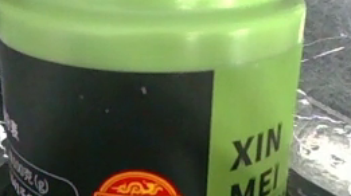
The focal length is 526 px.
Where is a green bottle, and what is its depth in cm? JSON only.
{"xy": [151, 153], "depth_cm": 7.1}
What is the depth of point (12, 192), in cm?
9.1
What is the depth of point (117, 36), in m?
0.065
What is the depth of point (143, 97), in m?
0.068
